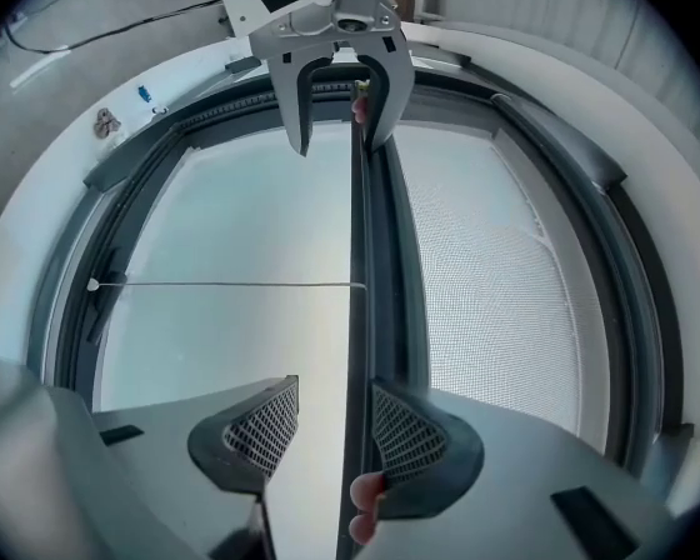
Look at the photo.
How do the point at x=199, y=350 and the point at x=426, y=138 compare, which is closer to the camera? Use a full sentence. The nearer to the camera, of the point at x=199, y=350 and the point at x=426, y=138, is the point at x=199, y=350.
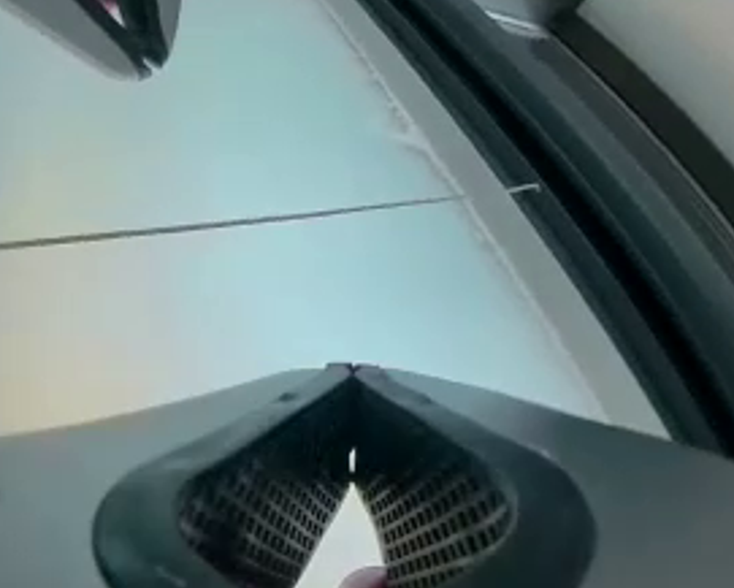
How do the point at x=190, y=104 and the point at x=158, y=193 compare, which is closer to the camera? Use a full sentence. The nearer to the camera, of the point at x=190, y=104 and the point at x=158, y=193, is the point at x=158, y=193.
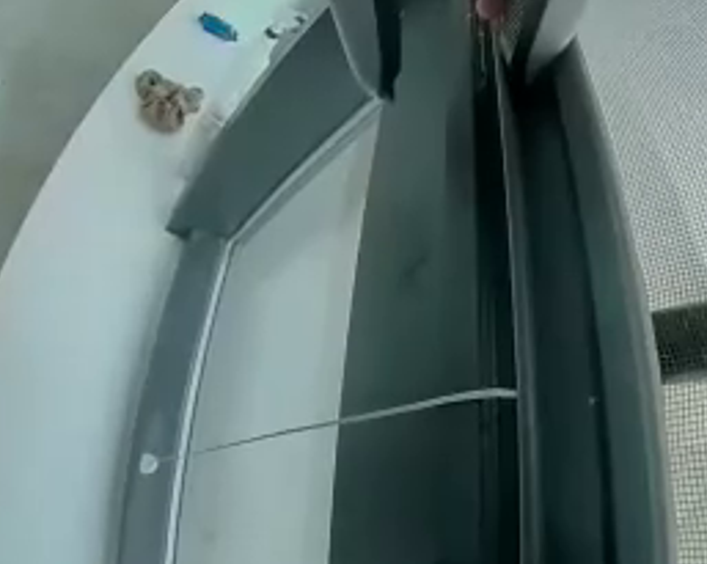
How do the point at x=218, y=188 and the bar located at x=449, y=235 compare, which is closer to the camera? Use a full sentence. The nearer to the camera, of the point at x=218, y=188 and the bar located at x=449, y=235, is the bar located at x=449, y=235.
